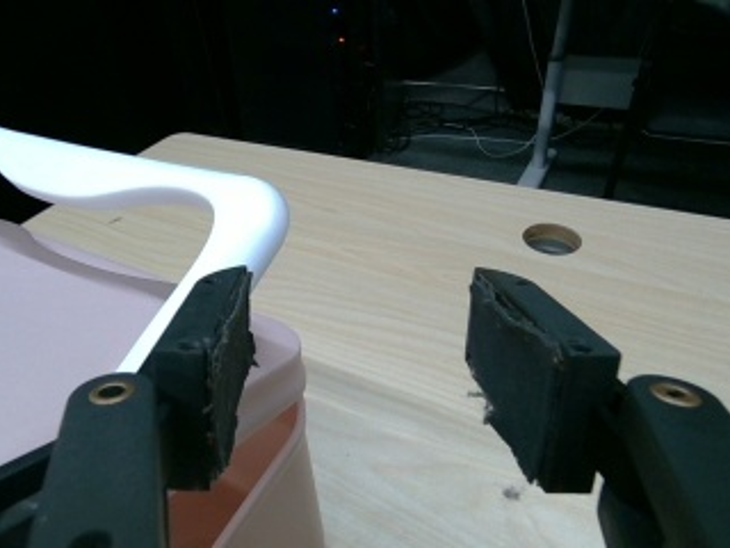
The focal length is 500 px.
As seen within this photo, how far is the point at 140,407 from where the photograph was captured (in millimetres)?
61

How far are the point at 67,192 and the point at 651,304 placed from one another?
39.9 centimetres

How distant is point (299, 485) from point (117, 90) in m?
1.55

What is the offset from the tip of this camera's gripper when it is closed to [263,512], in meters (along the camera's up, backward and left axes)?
(-0.075, -0.054, 0.032)

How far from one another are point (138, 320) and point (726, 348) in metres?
0.38

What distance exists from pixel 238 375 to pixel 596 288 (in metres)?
0.39

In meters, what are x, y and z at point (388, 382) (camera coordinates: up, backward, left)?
(-0.076, -0.350, -0.016)

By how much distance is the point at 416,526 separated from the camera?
27.4 cm

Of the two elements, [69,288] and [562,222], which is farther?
[562,222]

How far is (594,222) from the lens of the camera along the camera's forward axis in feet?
1.59

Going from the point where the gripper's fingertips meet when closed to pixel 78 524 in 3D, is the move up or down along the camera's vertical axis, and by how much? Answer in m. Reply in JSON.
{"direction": "down", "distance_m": 0.018}

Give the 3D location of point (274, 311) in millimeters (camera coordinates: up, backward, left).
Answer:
(-31, -408, 76)

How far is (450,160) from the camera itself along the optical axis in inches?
75.33

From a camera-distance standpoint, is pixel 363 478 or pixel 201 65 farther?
pixel 201 65

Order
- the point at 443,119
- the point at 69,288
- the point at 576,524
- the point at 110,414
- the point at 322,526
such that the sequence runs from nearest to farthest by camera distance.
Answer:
the point at 110,414
the point at 69,288
the point at 322,526
the point at 576,524
the point at 443,119

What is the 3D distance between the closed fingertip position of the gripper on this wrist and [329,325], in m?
0.28

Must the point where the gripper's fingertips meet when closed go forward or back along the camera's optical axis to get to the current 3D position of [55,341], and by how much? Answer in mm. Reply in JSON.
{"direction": "forward", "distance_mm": 52}

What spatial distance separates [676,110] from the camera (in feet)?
3.73

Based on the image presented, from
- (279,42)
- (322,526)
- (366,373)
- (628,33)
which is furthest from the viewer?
(628,33)

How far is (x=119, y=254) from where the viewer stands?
482mm

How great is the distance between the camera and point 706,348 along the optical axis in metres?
0.36

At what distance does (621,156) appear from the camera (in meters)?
1.22

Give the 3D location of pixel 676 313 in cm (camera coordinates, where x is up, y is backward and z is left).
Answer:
(-3.0, -38.9, -22.9)

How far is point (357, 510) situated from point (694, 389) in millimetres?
246

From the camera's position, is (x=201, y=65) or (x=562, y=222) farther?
(x=201, y=65)

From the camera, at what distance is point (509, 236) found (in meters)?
0.47
